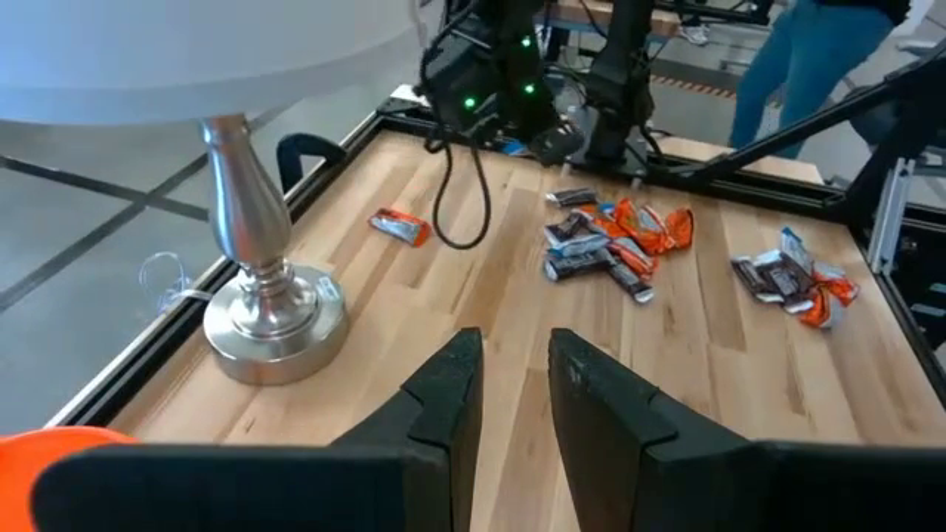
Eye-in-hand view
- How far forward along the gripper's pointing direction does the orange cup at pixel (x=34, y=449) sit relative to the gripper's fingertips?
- Approximately 11.7 cm.
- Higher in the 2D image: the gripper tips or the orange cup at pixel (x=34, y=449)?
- The gripper tips are higher in the 2D image.
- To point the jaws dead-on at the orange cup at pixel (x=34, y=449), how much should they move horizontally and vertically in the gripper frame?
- You'd move 25.7 cm left and 13.0 cm down.
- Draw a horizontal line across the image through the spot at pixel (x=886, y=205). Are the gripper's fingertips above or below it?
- In the image, the gripper's fingertips are below the spot at pixel (x=886, y=205).
